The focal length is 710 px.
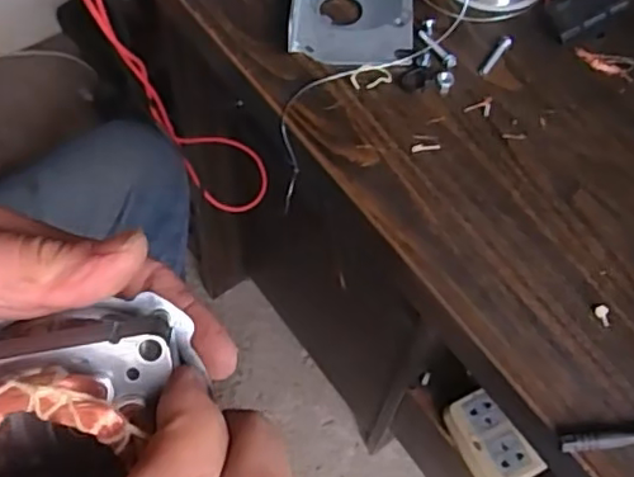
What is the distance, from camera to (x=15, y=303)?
196 mm

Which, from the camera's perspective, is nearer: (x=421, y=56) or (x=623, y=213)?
(x=623, y=213)

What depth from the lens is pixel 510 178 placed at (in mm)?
317

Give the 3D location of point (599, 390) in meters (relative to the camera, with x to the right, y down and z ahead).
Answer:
(0.106, 0.056, 0.274)

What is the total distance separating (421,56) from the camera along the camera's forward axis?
0.34 metres

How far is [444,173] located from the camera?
1.040 feet

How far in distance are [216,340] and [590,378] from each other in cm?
14.4

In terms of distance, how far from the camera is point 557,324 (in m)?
0.29

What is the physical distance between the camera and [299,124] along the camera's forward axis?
12.88 inches

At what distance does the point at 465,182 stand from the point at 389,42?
0.286 ft

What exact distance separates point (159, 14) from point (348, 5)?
2.500ft

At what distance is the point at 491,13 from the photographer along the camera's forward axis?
363 millimetres

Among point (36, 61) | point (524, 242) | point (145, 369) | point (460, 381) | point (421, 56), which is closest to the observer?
point (145, 369)

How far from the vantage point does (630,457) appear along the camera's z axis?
263 millimetres

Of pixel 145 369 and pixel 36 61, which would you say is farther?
pixel 36 61

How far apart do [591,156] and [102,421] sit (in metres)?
0.24

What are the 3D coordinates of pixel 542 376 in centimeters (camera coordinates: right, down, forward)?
(8.6, 5.1, 27.6)

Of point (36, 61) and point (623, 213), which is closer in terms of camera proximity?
point (623, 213)

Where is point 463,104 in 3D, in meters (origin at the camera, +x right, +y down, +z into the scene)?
(0.070, -0.065, 0.335)

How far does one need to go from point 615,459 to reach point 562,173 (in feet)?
0.40

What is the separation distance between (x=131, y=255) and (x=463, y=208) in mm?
161

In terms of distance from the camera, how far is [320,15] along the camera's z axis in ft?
1.17

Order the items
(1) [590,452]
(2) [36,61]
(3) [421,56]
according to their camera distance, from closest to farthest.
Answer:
(1) [590,452]
(3) [421,56]
(2) [36,61]
